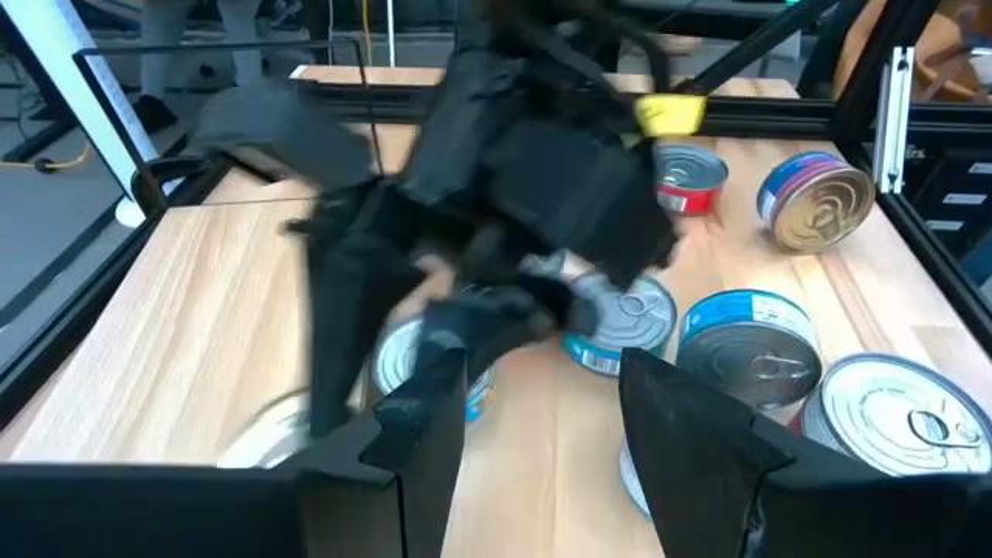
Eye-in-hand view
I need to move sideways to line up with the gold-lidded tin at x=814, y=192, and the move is 26 cm to the right.
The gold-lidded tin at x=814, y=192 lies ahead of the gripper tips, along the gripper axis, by 33 cm.
